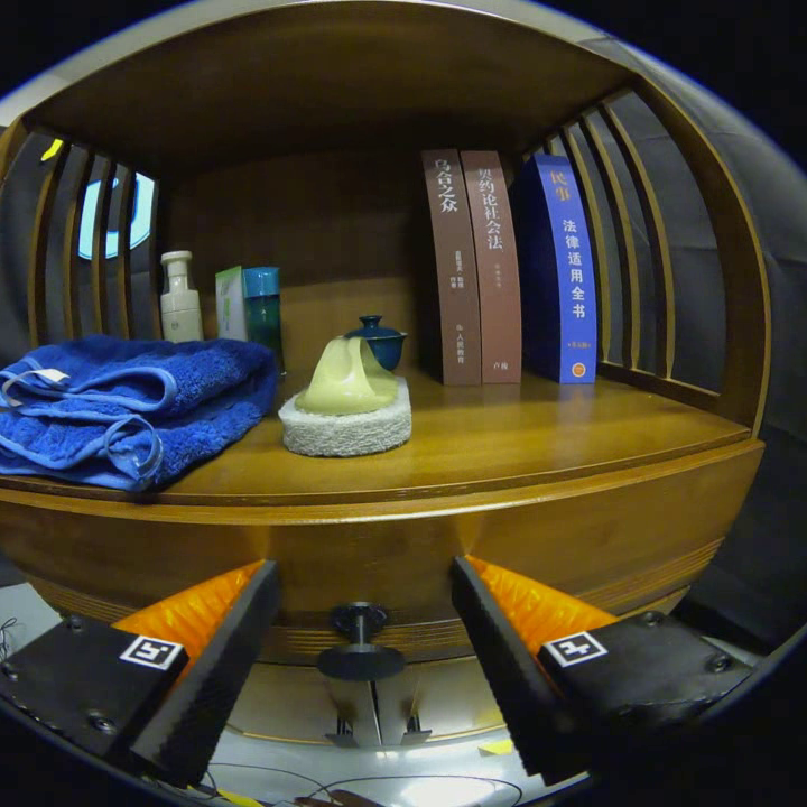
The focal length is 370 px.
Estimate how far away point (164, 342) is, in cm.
25.6
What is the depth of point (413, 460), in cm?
17.0
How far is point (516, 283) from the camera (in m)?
0.29
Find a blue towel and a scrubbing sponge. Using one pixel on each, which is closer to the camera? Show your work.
Blue towel: pixel (147, 405), depth ~ 15.9 cm
Scrubbing sponge: pixel (321, 435), depth ~ 17.9 cm
Compare the depths: 15.9 < 17.9
Answer: blue towel
